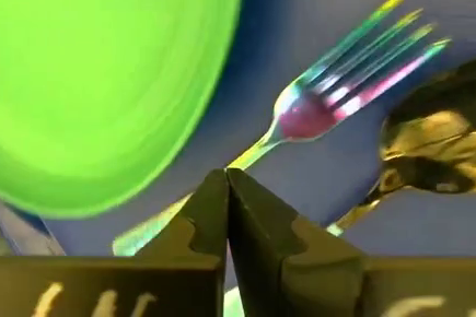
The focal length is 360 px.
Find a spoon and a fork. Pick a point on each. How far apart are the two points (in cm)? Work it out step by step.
Spoon: pixel (457, 149), depth ≈ 11.9 cm
Fork: pixel (348, 78), depth ≈ 13.4 cm
Difference in the image plane ≈ 4.0 cm
Depth difference = 13.4 − 11.9 = 1.5 cm
Total distance = √(difference in the image plane² + depth difference²) = √(4.0² + 1.5²) = 4.3 cm
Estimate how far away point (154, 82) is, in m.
0.169
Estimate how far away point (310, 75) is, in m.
0.140
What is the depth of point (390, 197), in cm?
14.2
